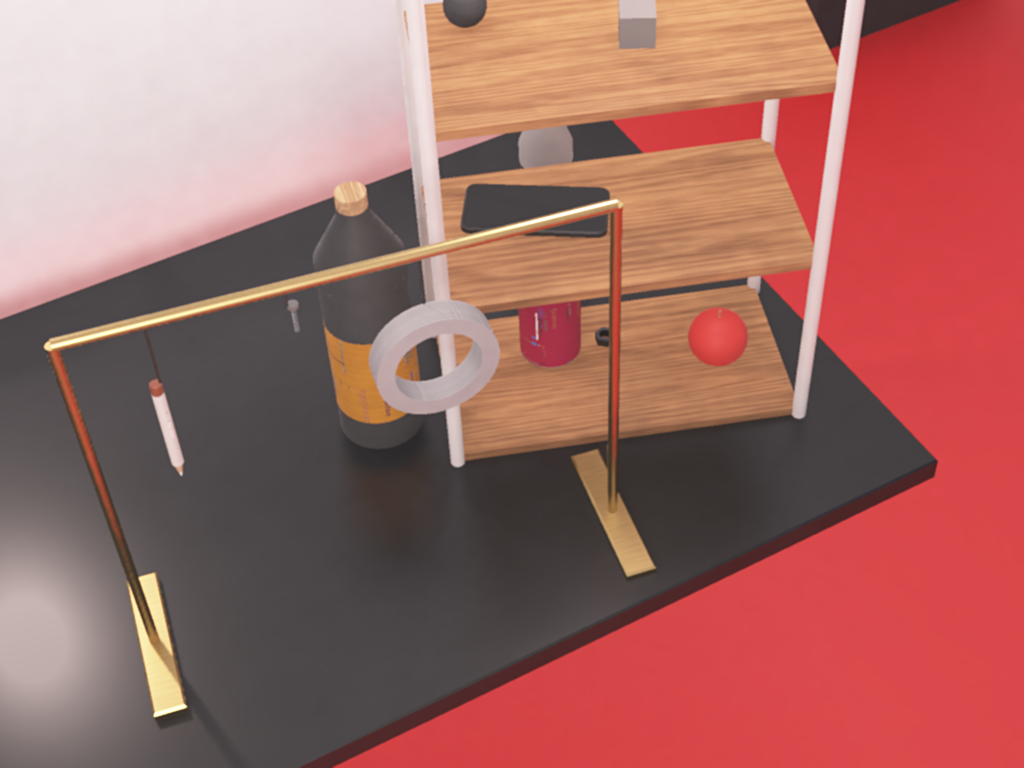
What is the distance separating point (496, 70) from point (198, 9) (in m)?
0.529

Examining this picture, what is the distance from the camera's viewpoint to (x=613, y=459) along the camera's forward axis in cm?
154.5

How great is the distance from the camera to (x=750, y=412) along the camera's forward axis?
5.549 feet

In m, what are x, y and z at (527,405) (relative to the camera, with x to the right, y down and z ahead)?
(0.016, 0.023, 1.709)

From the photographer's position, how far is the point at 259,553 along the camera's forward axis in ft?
5.257

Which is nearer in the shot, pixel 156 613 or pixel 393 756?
pixel 156 613

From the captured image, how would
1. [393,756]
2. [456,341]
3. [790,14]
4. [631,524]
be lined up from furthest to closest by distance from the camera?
[393,756] > [456,341] > [631,524] > [790,14]

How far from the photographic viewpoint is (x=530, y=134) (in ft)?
5.831

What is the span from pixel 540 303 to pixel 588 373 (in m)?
0.228

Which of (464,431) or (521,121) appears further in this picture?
(464,431)

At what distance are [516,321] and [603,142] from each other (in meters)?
0.338

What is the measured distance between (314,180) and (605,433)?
589 millimetres

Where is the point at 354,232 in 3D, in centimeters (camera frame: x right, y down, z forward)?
(-14.5, -14.0, 150.1)

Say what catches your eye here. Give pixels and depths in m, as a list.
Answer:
- phone (531,204): 1.598 m
- pen (166,424): 1.322 m

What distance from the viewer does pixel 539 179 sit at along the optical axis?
1.637m

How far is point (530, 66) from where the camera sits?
1419 millimetres

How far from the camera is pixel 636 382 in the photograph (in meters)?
1.726

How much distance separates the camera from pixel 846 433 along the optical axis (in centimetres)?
168.0
